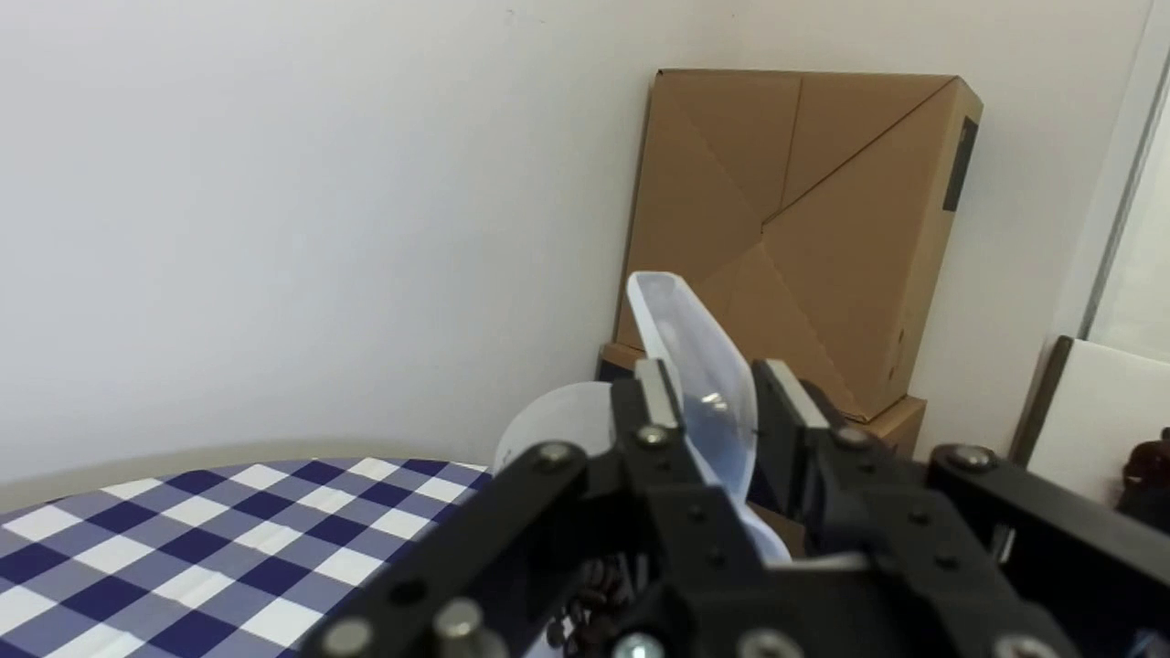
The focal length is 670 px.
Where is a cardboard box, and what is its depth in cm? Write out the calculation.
Location: (802, 175)
Edges: (639, 178), (941, 257)
Apparent size = sqrt((941 - 639)**2 + (257 - 178)**2) = 312 px
Real size ~ 55.0 cm
Depth = focal length * real size / apparent size = 670 * 55.0 / 312 = 118.1 cm
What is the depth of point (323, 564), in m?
0.608
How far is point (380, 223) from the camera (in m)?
0.849
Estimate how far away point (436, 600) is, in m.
0.088
